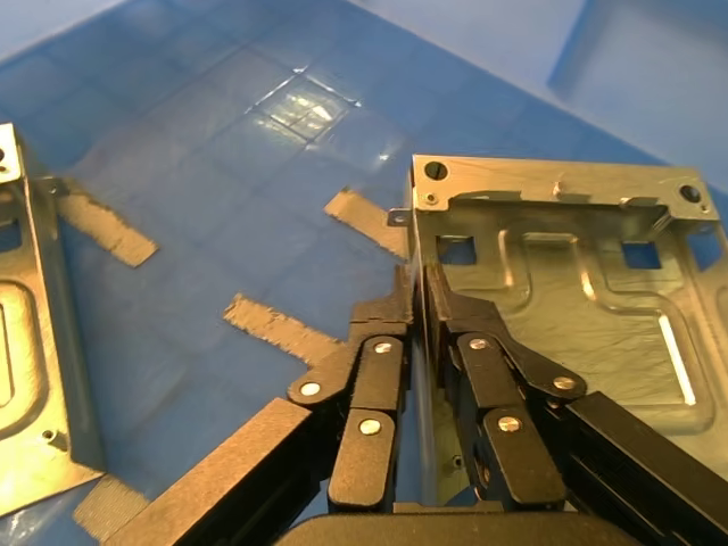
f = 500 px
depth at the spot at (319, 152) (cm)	22.8
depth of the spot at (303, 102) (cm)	24.2
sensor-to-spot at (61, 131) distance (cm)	22.4
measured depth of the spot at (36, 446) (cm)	15.4
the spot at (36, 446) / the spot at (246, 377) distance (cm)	6.4
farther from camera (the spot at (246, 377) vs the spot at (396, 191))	spot at (396, 191)
